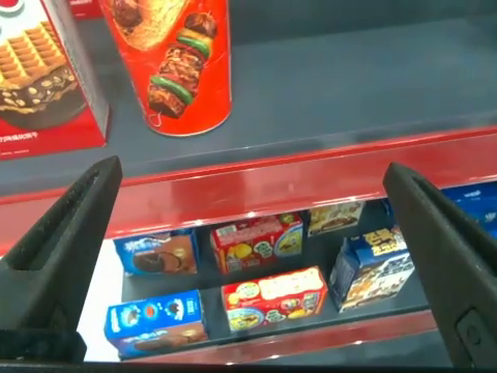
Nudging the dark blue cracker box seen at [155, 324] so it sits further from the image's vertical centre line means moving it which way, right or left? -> left
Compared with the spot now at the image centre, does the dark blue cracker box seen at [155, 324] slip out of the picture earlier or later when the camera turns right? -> earlier
